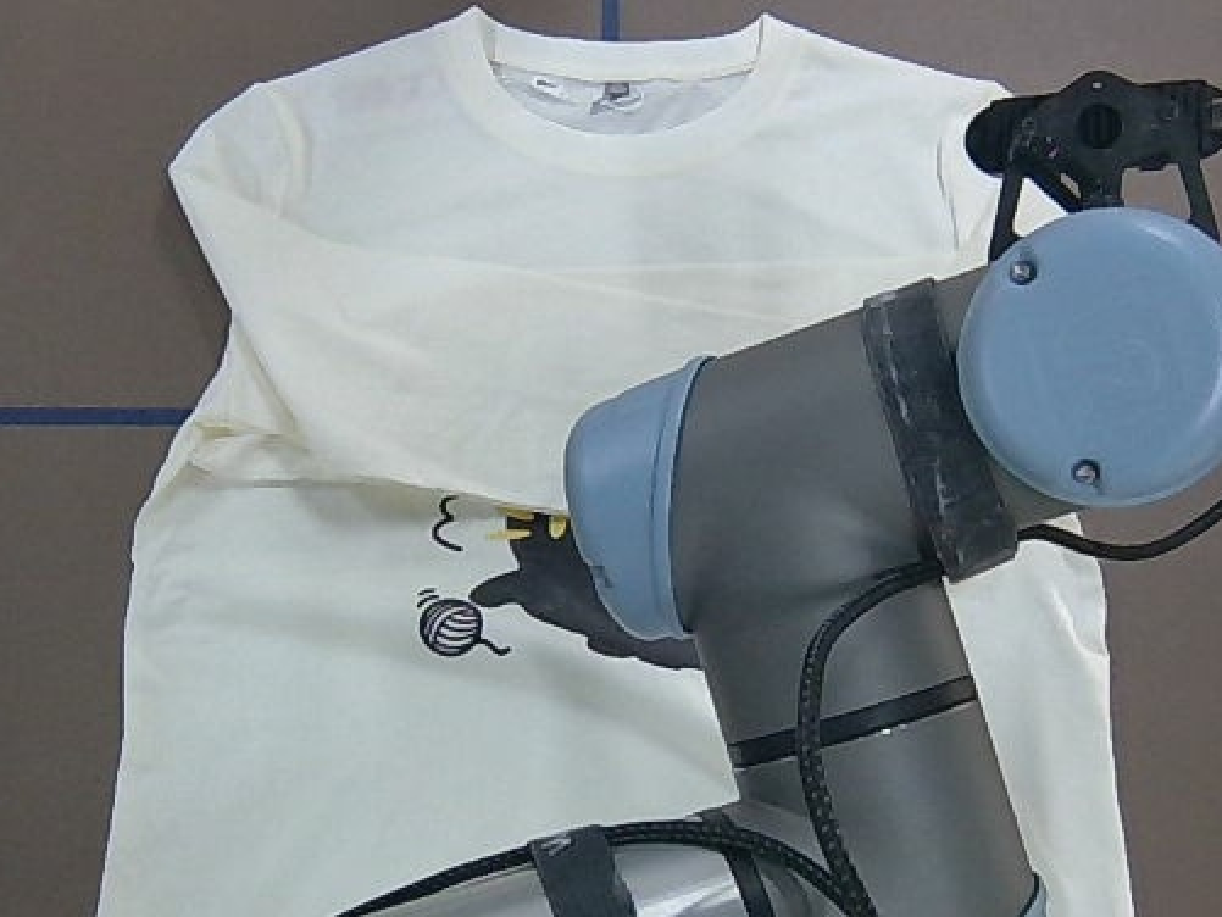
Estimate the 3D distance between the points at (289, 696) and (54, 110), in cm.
38.4
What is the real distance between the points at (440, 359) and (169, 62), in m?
0.26
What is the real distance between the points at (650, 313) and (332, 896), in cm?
34.7
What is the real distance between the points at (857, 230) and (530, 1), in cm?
24.0
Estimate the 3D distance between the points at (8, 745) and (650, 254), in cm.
41.9
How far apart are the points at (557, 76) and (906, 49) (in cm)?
20.2
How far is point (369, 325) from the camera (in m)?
0.90
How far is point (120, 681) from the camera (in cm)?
84.7
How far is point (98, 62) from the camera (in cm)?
97.8
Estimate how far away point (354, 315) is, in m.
0.90
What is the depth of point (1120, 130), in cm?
57.1
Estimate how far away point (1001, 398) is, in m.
0.43
